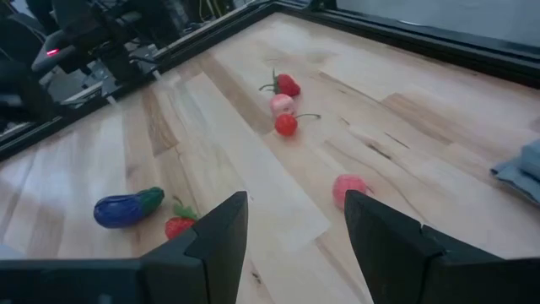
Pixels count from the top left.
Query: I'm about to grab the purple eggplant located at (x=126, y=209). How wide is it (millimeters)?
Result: 31
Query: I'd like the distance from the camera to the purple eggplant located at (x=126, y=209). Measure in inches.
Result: 11.1
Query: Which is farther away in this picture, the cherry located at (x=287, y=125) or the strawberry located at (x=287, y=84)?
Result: strawberry
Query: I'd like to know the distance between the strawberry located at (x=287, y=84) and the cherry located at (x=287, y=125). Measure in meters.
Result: 0.077
